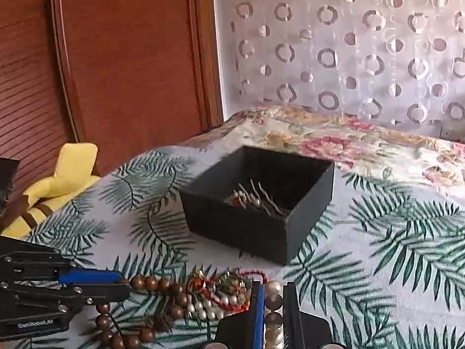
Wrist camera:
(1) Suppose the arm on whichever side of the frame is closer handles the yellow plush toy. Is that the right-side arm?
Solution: no
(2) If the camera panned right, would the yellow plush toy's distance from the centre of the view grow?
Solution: yes
